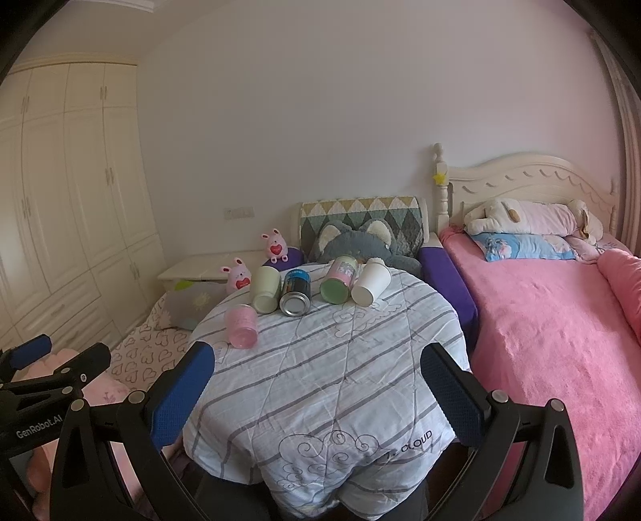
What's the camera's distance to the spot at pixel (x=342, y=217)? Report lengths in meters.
1.302
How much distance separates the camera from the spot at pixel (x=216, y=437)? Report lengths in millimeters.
316
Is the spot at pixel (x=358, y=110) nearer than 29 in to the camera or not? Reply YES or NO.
NO
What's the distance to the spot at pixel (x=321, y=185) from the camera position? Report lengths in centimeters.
144.0
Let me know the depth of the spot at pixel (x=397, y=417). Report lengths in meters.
0.275
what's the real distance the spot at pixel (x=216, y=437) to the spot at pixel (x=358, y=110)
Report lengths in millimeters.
1535
